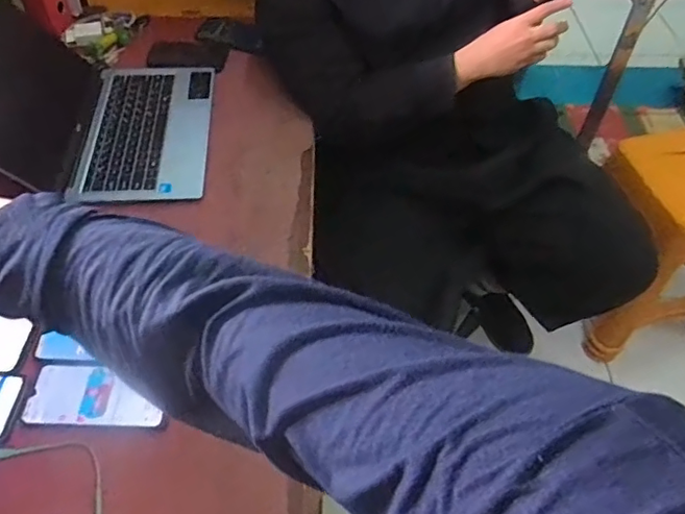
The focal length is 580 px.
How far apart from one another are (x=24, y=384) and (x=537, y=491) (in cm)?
68.2

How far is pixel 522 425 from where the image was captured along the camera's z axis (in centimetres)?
20.2

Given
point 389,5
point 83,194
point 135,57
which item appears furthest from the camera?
point 135,57

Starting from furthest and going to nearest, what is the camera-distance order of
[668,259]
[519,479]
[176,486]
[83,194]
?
[668,259]
[83,194]
[176,486]
[519,479]

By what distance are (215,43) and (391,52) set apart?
0.368 metres

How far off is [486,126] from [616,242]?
0.344 m

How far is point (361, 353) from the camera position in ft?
0.854

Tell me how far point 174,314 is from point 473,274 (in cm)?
115.5

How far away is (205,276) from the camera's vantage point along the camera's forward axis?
30.7 centimetres

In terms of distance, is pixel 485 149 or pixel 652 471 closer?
pixel 652 471

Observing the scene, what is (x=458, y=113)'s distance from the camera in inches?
43.16

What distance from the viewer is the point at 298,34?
0.990 m

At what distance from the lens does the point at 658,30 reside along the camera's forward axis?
239.2cm

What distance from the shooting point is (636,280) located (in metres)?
1.165

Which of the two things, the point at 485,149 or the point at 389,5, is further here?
the point at 485,149

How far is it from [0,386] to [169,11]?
805 millimetres

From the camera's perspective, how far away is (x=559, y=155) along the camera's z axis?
3.652 feet

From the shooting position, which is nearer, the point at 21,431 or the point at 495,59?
the point at 21,431

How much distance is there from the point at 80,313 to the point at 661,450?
0.907 feet

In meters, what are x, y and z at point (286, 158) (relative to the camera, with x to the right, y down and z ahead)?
(-0.091, -0.160, 0.920)

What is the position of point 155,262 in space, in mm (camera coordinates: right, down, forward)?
(-99, 1, 311)

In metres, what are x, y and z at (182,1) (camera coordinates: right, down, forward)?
(-0.331, -0.530, 1.148)

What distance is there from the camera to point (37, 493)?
646 millimetres
